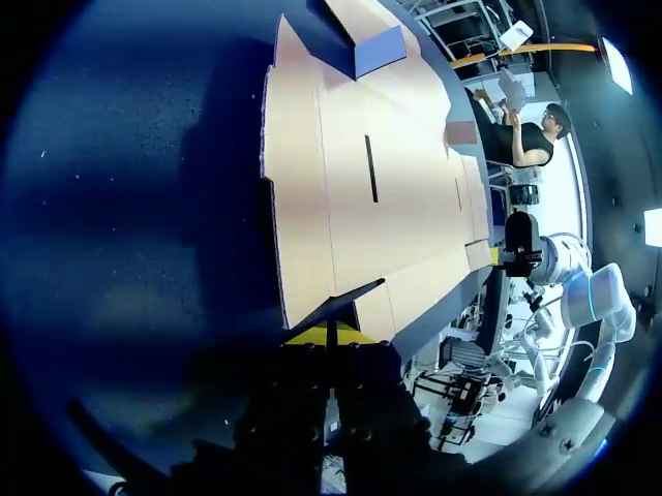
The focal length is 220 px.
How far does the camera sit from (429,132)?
200 mm

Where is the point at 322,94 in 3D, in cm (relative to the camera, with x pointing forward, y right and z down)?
(10.1, -0.6, -8.3)

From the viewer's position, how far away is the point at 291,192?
8.6 cm

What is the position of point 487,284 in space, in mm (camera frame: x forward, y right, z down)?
(1031, 907, 245)

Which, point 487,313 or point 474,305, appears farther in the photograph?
point 474,305

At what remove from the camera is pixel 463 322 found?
1.804m

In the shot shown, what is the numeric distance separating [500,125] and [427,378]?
222.8cm

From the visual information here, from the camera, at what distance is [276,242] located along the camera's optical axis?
0.083m

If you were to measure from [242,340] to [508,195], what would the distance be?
454.5 centimetres

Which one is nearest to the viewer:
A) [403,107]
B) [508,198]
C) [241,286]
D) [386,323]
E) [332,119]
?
[241,286]

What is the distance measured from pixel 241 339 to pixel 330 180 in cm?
8.2

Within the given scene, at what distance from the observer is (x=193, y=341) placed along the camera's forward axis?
6.3 cm

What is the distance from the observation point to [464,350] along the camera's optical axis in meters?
1.463

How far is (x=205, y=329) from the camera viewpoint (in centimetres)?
6.6

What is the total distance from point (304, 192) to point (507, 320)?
4.621 m

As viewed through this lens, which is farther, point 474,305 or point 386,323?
point 474,305

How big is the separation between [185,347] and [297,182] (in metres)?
0.080

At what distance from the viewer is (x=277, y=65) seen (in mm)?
82

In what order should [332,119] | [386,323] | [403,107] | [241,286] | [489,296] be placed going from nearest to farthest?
[241,286] < [332,119] < [386,323] < [403,107] < [489,296]

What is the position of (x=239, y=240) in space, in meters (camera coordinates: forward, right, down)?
(0.077, -0.035, -0.001)

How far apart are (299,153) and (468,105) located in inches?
27.96

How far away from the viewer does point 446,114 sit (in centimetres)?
26.2

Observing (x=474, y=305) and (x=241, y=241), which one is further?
(x=474, y=305)
